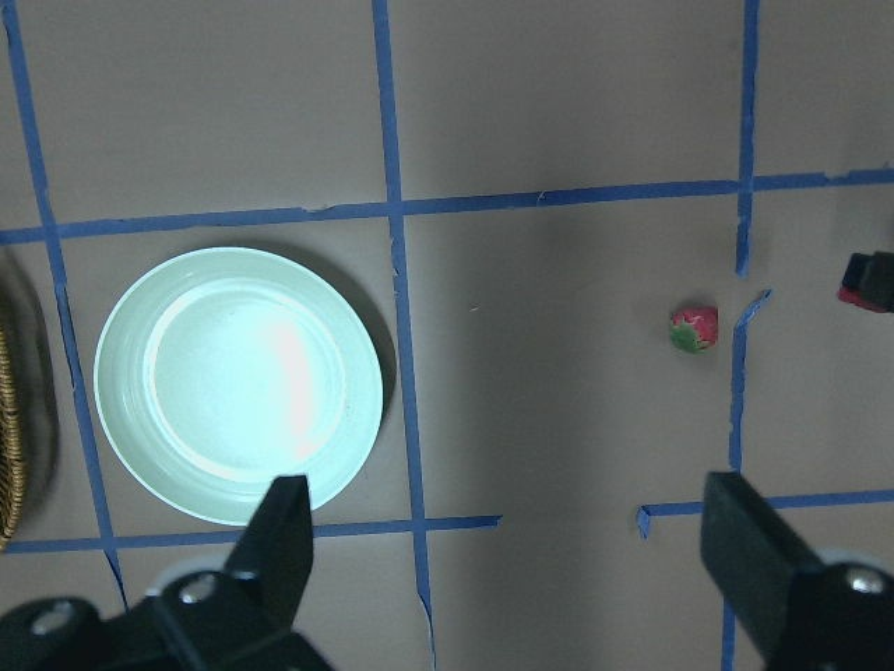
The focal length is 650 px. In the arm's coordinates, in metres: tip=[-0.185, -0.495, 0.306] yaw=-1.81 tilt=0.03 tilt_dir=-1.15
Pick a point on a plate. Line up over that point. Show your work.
Plate: pixel (238, 373)
Going straight down, the gripper lands at: (474, 305)
Gap right in the image ~ -0.169 m
Gap up in the image ~ -0.046 m
Image right, in the arm's axes = (cos(yaw), sin(yaw)) = (cos(-1.81), sin(-1.81)) = (-0.237, -0.972)
Image up, in the arm's axes = (-sin(yaw), cos(yaw)) = (0.972, -0.237)
Move = gap right * image right + gap up * image up = -0.169 * (-0.237, -0.972) + (-0.046) * (0.972, -0.237) = (-0.005, 0.175) m
Goal = tip + move = (-0.185, -0.495) + (-0.005, 0.175) = (-0.190, -0.320) m
Distance to move = sqrt((-0.005)**2 + 0.175**2) = 0.175 m
Lined up already (within 0.02 m)? 0.175 >= 0.02, so no
